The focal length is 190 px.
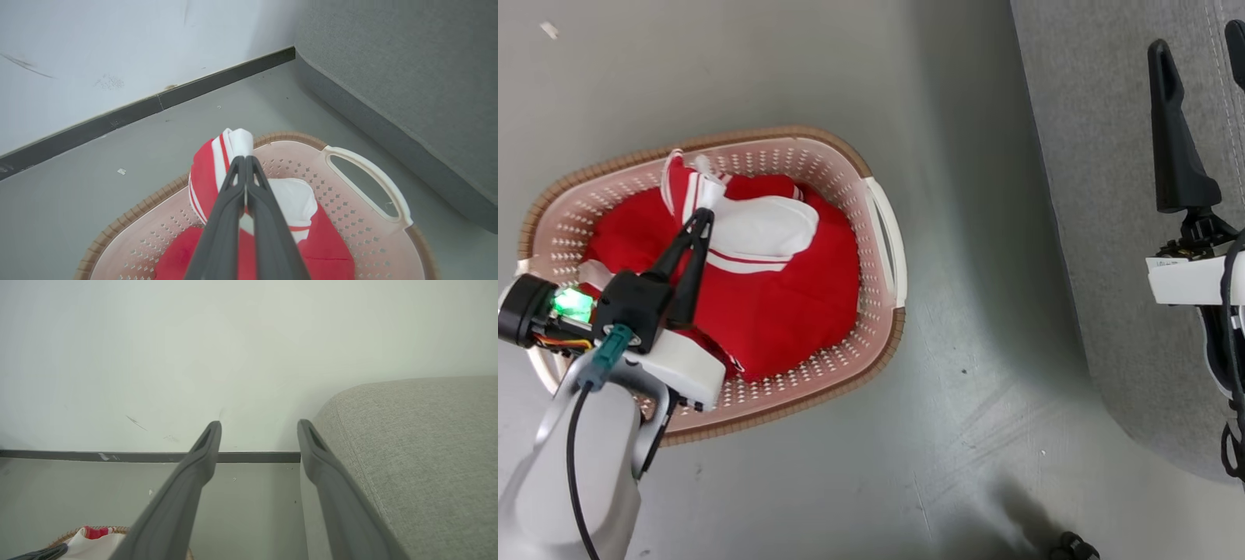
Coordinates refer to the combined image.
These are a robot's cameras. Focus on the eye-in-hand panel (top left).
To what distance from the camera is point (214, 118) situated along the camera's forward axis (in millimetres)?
440

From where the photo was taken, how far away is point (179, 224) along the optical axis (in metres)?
0.22

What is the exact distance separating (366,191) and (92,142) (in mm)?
546

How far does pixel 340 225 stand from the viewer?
246 millimetres

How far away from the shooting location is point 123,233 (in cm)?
16.4

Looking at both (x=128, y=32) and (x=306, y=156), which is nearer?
(x=306, y=156)

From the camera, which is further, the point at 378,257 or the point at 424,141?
the point at 424,141

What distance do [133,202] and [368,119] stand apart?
44.4 cm

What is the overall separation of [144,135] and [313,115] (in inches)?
15.20

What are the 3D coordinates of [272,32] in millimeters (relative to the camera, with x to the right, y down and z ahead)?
(62, -258, 478)

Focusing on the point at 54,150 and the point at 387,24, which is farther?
the point at 54,150

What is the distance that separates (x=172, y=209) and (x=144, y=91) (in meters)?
0.29

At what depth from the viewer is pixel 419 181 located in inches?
14.67

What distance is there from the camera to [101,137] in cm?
38.7

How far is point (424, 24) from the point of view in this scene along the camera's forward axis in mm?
223

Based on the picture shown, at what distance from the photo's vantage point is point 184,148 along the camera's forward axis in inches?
15.14

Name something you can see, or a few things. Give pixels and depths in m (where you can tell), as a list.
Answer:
- red-and-white striped garment [218, 163]
- dark baseboard [156, 103]: 0.420 m

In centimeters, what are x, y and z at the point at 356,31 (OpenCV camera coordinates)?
(16.9, -16.2, 28.9)
